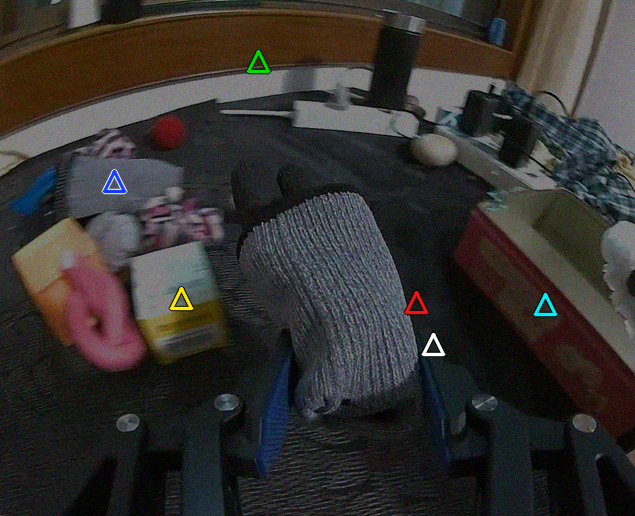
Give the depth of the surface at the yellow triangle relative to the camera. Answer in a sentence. The distance from the camera to the surface at the yellow triangle is 17.0 centimetres.
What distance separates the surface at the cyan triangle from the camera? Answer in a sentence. The surface at the cyan triangle lies at roughly 19.7 centimetres from the camera.
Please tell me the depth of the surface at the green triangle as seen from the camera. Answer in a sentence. Seen from the camera, the surface at the green triangle lies at a depth of 51.9 centimetres.
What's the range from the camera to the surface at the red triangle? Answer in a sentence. The surface at the red triangle is at a depth of 24.3 centimetres.
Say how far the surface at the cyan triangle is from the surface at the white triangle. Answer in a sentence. Between the surface at the cyan triangle and the surface at the white triangle, the distance is 15.2 centimetres.
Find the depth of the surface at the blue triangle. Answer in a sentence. From where the picture was taken, the surface at the blue triangle is about 22.2 centimetres away.
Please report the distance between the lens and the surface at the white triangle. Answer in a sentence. In this image, the depth of the surface at the white triangle is roughly 10.4 centimetres.
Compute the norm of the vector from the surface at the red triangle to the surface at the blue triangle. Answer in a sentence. distance from the surface at the red triangle to the surface at the blue triangle is roughly 24.6 centimetres
